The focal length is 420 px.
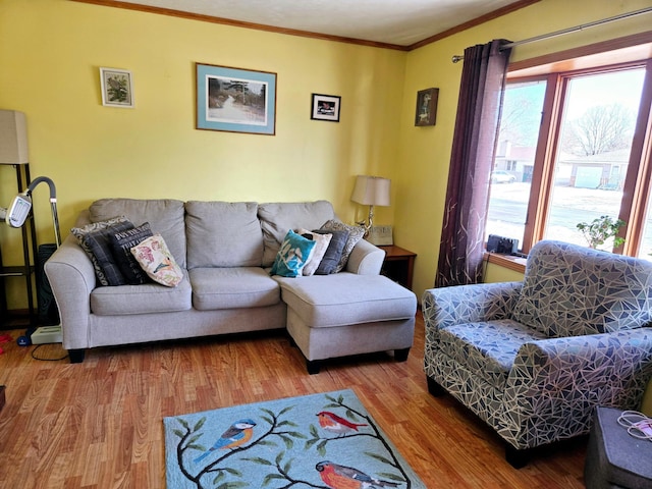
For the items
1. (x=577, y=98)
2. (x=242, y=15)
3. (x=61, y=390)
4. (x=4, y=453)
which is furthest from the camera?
(x=242, y=15)

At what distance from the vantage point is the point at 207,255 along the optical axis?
10.6 ft

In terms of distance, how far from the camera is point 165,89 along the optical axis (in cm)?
332

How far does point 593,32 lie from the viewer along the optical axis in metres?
2.32

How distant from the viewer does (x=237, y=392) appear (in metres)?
2.38

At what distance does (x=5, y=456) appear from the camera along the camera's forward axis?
5.88 feet

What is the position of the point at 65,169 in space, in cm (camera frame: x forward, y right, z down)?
(318, -197, -57)

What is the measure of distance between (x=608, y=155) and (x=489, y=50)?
103cm

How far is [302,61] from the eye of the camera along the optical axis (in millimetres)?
3639

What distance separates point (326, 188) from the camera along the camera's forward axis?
393 centimetres

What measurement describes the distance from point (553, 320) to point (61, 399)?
2.65m

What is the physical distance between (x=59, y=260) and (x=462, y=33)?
3.22 m

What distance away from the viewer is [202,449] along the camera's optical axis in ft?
6.23

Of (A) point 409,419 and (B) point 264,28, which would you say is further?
(B) point 264,28

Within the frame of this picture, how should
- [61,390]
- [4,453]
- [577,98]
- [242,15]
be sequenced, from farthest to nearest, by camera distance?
[242,15]
[577,98]
[61,390]
[4,453]

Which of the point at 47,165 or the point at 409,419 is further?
the point at 47,165

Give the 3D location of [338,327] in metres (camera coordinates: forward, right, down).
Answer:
(2.60, 0.08, 0.51)

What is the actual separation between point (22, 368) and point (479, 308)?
2.73 m

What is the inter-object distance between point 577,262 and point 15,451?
2.84 m

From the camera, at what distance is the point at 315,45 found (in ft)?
12.0

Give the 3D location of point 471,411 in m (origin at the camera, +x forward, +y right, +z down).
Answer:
(2.19, 0.76, 0.87)

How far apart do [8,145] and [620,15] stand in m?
3.64

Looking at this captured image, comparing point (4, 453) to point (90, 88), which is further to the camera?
point (90, 88)
